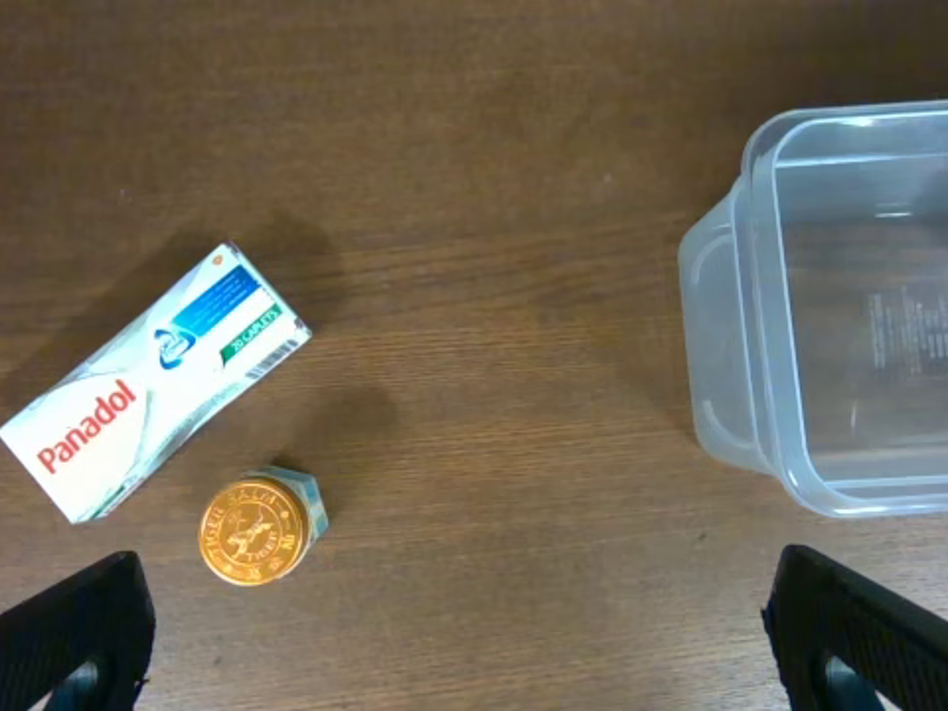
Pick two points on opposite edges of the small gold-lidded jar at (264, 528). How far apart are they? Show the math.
True span ≈ 3.8 cm
Edges: (238, 483), (289, 571)
Span in pixels = √((289 - 238)² + (571 - 483)²) = 102 px
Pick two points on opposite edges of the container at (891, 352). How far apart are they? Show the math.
True span ≈ 13.3 cm
Edges: (883, 104), (905, 513)
Span in pixels = √((905 - 883)² + (513 - 104)²) = 410 px
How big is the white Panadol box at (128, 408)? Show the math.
True span ≈ 12.0 cm
Edges: (40, 482), (272, 289)
Span in pixels = √((272 - 40)² + (482 - 289)²) = 302 px
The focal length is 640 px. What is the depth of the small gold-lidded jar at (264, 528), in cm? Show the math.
Depth = focal length × true span / span in pixels = 640 × 3.8 / 102 = 23.8 cm
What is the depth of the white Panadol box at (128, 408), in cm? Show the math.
Depth = focal length × true span / span in pixels = 640 × 12.0 / 302 = 25.4 cm
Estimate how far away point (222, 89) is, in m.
0.305
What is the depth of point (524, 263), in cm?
30.2
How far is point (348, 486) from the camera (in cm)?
28.8
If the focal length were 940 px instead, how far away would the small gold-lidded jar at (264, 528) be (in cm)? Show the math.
Depth = focal length × true span / span in pixels = 940 × 3.8 / 102 = 35.0 cm
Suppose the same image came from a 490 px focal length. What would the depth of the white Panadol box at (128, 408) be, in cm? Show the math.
Depth = focal length × true span / span in pixels = 490 × 12.0 / 302 = 19.5 cm
